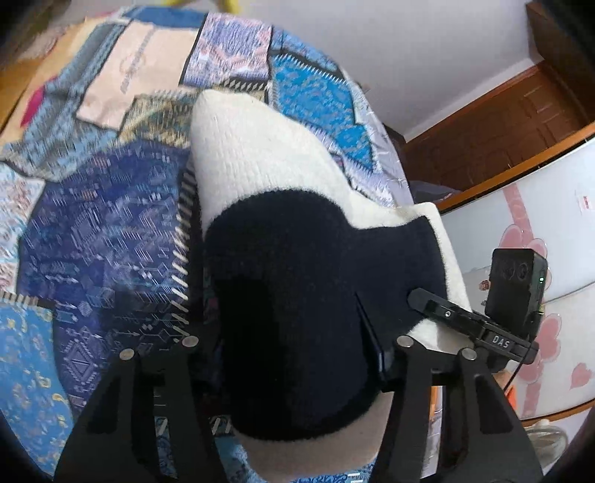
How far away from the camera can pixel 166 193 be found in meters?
0.168

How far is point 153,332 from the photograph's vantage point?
0.450ft

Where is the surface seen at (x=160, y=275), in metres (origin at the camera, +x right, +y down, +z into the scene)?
(-0.107, 0.028, 0.153)

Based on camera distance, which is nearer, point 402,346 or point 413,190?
point 402,346

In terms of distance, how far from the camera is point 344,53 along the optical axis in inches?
43.19

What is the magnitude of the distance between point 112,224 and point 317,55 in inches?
23.31

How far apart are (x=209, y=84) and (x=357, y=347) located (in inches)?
16.05

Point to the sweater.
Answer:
(260, 171)

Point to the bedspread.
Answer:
(97, 238)

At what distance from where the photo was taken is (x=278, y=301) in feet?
0.292

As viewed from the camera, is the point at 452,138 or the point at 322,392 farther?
the point at 452,138

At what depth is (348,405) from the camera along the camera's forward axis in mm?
76

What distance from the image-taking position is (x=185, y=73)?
0.926 feet

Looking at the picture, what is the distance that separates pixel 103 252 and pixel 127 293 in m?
0.039

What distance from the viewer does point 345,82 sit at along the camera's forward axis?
0.479 m

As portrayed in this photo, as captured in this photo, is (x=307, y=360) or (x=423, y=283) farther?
(x=423, y=283)

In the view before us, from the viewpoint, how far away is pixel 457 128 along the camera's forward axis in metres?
1.547

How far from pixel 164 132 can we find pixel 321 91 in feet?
1.255

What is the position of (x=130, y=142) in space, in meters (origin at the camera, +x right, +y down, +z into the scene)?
(-0.170, -0.098, 0.170)
